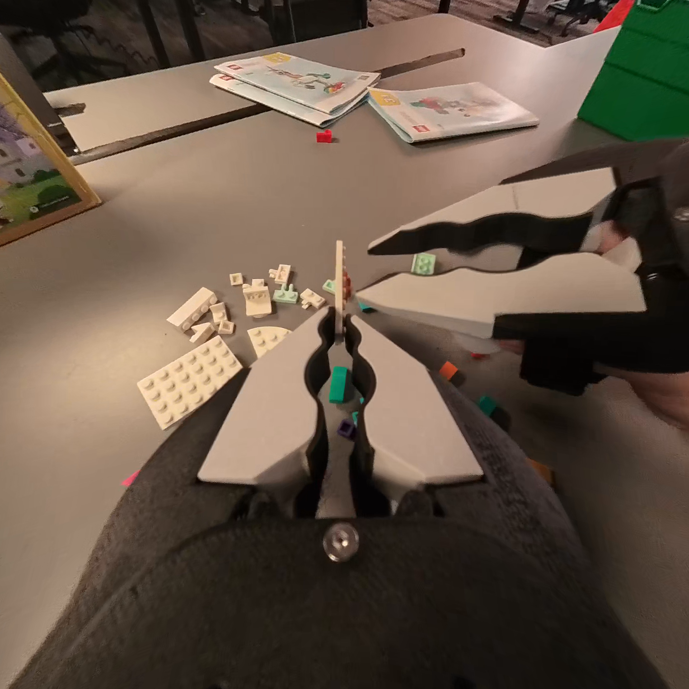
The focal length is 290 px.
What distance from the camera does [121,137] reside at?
11.80 inches

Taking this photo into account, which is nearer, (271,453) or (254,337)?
(271,453)

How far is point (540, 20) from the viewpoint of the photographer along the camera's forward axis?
3.261 metres

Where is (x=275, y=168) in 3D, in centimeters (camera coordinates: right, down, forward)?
(-6.8, -17.3, 28.3)

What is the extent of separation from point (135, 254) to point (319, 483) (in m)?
0.213

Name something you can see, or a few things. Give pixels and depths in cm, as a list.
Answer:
- bench (231, 209): 25.0 cm
- white lego plate (339, 277): 14.4 cm

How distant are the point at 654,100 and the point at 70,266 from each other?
1.840 ft

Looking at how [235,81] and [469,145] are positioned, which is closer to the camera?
[469,145]

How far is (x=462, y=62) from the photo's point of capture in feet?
1.438

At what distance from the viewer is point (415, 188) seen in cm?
27.4

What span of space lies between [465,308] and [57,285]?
0.865 feet

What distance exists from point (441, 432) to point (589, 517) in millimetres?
133

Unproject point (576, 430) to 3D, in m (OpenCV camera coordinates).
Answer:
(0.131, 0.049, 0.164)

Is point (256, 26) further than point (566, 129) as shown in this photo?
Yes

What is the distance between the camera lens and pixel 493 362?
0.184 meters

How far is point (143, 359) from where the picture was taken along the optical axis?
0.176m

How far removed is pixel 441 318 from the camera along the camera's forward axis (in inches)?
4.64

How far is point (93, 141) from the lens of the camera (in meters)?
0.294
